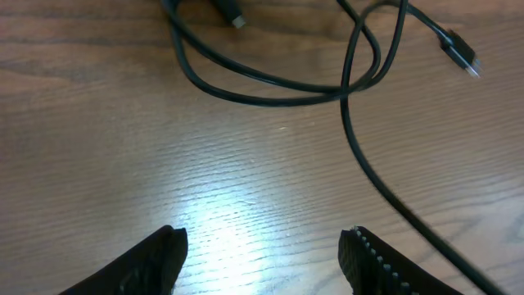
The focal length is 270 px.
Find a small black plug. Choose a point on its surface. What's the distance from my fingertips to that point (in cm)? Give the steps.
Where the fingertips would meet: pixel (261, 242), depth ≈ 9.5 cm
Small black plug: pixel (455, 47), depth ≈ 21.0 cm
Ahead = object depth − fingertip depth = 21.0 − 9.5 = 11.5 cm
Right of the fingertips ≈ 15.4 cm
Down from the fingertips ≈ -11.3 cm
Distance = √(ahead² + right² + down²) = √(11.5² + 15.4² + (-11.3)²) = 22.3 cm
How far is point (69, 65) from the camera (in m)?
0.159
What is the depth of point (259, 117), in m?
0.192
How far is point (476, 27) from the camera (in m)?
0.215
